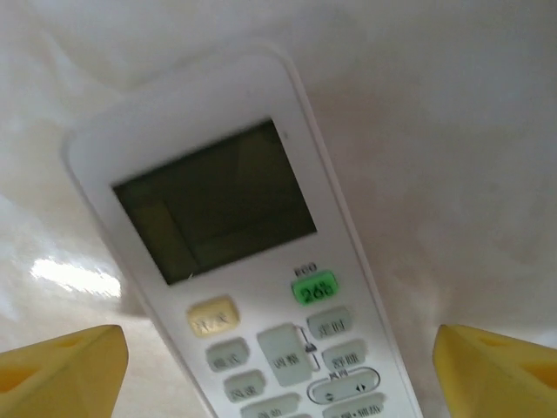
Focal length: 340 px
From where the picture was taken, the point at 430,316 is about 9.9 centimetres away.
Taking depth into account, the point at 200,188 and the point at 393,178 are 4.8 centimetres apart.
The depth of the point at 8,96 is 8.5 centimetres.
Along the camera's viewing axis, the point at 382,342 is 8.4 centimetres out.
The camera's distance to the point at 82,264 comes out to 9.8 centimetres.
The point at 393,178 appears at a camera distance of 8.8 centimetres.
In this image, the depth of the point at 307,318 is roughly 8.3 centimetres.
